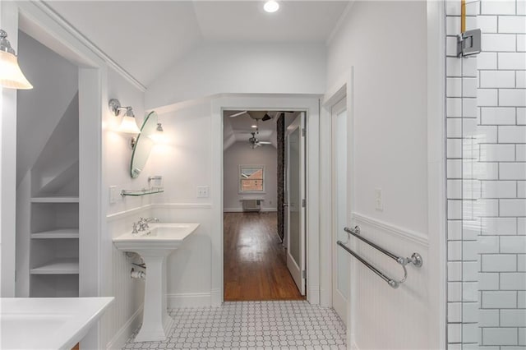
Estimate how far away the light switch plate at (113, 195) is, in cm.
212.7
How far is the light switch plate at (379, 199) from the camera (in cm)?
166.1
